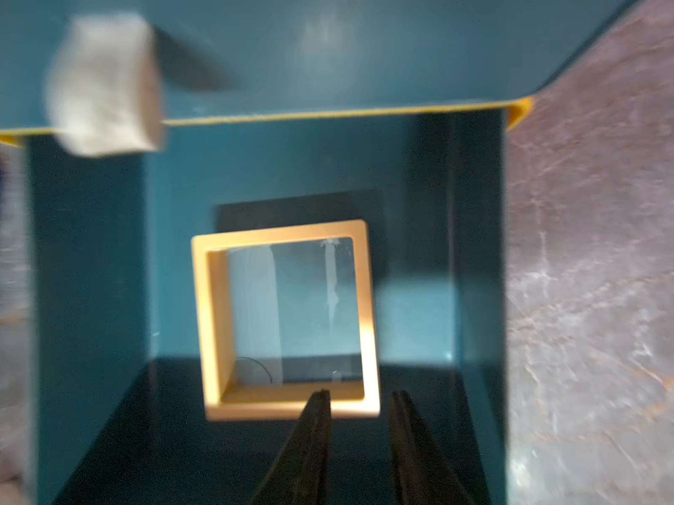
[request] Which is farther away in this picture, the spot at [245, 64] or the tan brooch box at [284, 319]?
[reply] the tan brooch box at [284, 319]
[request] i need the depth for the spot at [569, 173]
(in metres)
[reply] 0.142 metres
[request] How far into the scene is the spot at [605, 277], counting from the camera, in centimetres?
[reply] 14.0 centimetres
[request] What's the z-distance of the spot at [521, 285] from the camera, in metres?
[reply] 0.146 metres
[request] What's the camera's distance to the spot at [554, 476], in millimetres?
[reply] 144 millimetres
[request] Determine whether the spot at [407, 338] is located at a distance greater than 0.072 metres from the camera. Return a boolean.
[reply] true
